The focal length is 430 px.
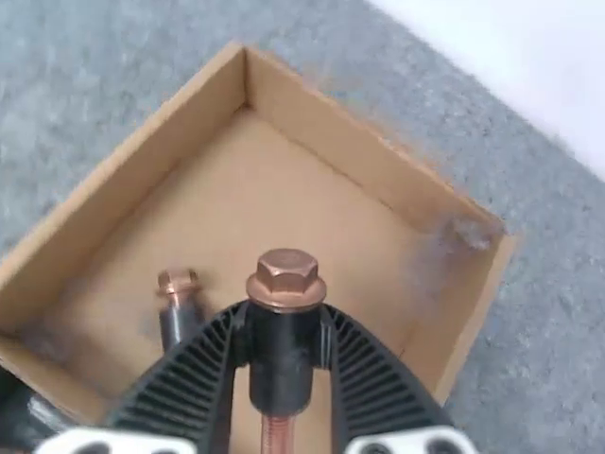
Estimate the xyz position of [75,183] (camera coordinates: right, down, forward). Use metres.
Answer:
(-0.107, -0.020, 0.194)

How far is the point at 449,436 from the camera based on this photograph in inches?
2.92

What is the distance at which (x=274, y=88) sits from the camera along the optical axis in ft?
0.67

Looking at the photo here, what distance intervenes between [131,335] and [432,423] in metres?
0.14

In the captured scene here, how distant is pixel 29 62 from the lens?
0.21m

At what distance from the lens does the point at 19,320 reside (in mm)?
164

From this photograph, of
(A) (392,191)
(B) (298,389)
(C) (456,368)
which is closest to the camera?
(B) (298,389)

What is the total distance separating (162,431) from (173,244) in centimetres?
12.9

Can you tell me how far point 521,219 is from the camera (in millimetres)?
250

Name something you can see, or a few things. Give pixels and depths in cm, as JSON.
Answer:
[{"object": "sleeved bolt", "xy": [285, 326], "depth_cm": 10.9}, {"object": "cardboard box", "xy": [378, 174], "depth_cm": 21.1}]

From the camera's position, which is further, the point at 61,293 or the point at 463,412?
the point at 463,412

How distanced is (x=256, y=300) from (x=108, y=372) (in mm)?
103

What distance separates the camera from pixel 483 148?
26.0 cm

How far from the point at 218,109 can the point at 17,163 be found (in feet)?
0.30

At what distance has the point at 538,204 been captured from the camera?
0.26 metres

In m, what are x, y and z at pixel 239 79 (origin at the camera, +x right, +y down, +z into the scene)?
(-0.035, -0.071, 0.206)

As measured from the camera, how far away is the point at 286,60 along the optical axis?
0.24 meters

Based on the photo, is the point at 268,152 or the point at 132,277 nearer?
the point at 132,277
